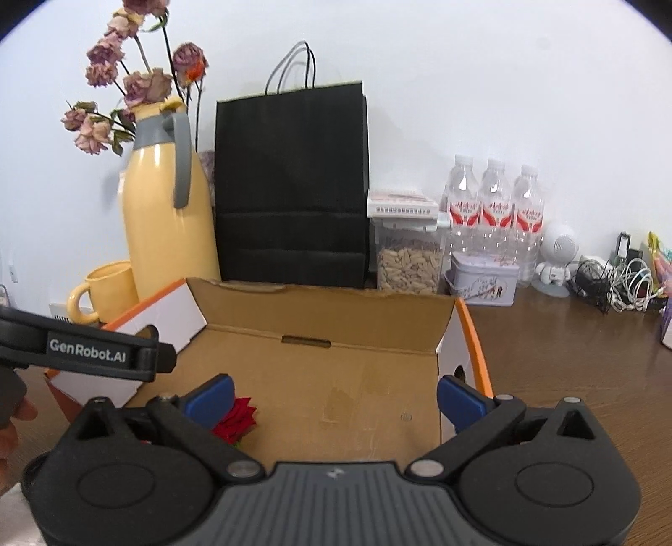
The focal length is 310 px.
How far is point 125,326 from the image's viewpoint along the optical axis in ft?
0.87

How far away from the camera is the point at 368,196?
0.45 metres

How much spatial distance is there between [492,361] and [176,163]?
43.4 centimetres

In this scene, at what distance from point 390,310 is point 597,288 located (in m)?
0.46

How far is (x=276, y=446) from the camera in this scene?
0.736ft

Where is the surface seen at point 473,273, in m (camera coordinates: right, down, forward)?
(0.203, -0.044, 0.432)

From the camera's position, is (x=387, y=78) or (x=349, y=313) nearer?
(x=349, y=313)

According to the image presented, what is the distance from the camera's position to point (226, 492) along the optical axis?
0.05 meters

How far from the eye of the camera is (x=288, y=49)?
1.459ft

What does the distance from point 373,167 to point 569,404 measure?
1.733 feet

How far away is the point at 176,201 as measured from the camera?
0.34 meters

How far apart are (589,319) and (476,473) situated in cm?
51.6

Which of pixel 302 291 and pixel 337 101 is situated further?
pixel 337 101

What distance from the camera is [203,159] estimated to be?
466mm

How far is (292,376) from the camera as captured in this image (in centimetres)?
30.4

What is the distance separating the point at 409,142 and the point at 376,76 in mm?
141

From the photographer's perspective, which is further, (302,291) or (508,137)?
(508,137)

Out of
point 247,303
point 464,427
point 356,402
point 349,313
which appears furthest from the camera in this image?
point 247,303

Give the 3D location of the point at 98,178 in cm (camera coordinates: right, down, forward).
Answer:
(-64.4, -33.8, 61.3)

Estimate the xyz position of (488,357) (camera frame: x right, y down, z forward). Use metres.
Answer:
(0.174, 0.062, 0.324)

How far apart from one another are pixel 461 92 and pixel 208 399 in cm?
59.2

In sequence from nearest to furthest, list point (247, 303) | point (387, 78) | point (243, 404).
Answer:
point (243, 404) → point (247, 303) → point (387, 78)

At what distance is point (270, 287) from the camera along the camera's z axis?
34.2 cm
